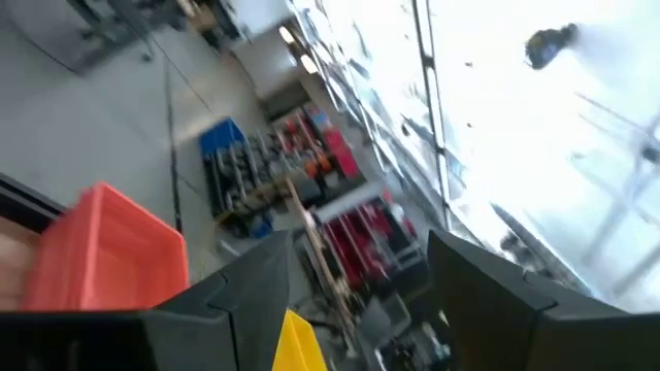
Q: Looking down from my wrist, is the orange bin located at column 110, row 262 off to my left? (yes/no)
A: yes
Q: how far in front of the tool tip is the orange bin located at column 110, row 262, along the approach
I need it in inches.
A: It's 7.4 inches.
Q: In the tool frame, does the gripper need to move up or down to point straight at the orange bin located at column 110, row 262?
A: Shift down.
